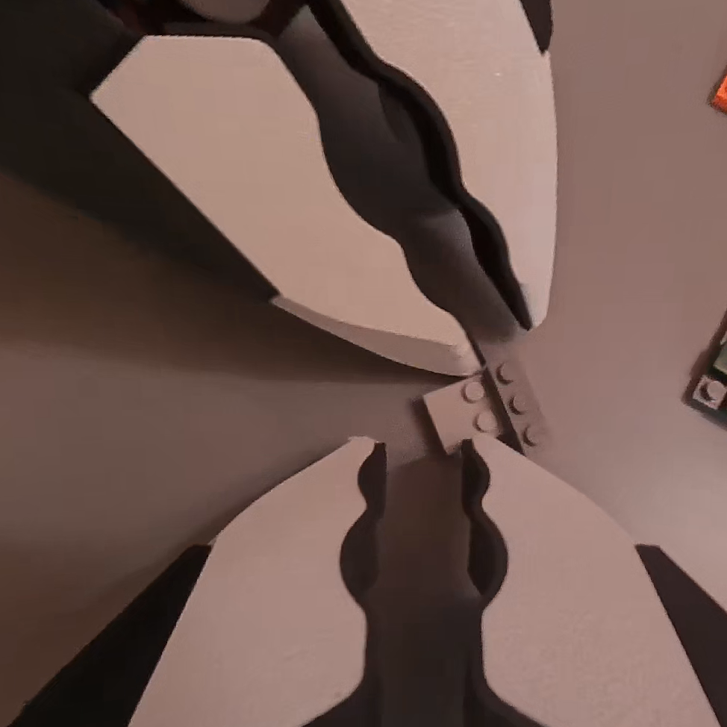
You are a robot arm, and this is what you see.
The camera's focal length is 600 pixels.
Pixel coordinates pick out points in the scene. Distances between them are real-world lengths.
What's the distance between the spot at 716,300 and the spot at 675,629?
About 115 millimeters
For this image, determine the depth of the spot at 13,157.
About 104 millimeters
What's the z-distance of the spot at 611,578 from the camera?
About 80 millimeters
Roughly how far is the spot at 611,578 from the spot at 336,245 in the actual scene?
About 78 millimeters
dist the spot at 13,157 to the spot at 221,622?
About 77 millimeters
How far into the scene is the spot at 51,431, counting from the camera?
About 157 millimeters
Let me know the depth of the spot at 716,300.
About 159 millimeters
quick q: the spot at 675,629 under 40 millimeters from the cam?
No
